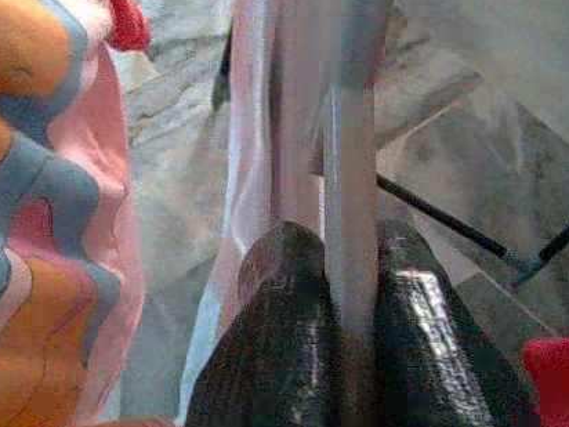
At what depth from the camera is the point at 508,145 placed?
3.034ft

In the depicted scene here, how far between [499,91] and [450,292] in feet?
3.222

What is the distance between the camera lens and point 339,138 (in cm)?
7.3

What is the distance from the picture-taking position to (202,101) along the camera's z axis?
902 millimetres

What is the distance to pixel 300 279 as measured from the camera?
2.66 inches

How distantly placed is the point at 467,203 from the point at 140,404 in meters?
0.570

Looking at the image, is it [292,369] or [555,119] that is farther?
[555,119]

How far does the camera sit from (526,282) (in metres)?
0.848

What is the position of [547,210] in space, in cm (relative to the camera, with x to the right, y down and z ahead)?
(42.5, -0.5, 89.1)

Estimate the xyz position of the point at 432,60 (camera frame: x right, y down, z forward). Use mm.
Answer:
(260, -269, 968)

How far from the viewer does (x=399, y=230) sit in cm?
7.6

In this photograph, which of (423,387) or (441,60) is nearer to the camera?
(423,387)

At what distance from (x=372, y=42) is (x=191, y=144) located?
0.825 meters

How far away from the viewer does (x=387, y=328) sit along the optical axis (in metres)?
0.065

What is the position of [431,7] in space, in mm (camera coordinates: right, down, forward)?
(267, -375, 1005)

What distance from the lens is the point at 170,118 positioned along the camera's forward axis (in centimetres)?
88.7

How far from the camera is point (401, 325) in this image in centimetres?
6.3

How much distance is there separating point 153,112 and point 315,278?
33.97 inches

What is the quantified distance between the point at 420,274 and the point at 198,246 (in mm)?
771

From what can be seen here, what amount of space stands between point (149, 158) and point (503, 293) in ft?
1.897
